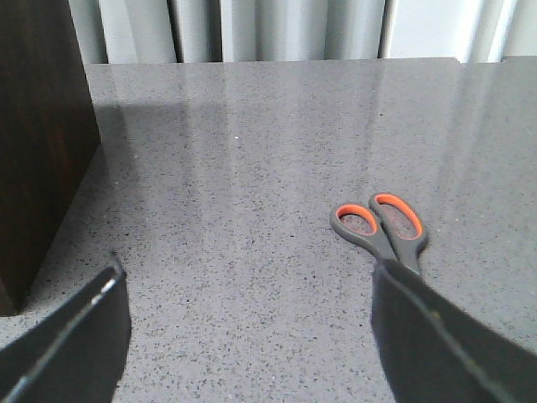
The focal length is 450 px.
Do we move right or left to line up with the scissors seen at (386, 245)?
right
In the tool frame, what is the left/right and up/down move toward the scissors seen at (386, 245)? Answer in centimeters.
right: 11.4, then down: 11.7
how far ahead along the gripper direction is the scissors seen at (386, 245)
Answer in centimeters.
22.8
